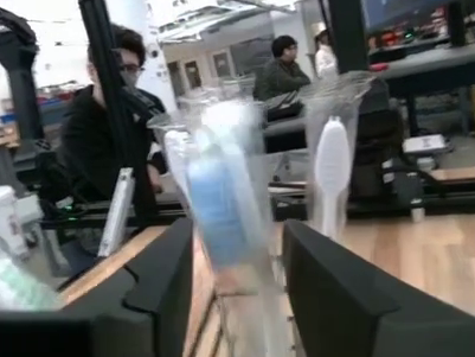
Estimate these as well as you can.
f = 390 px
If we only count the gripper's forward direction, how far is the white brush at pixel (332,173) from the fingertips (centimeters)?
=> About 5.5 cm along the axis.
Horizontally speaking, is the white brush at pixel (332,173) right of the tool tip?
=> yes
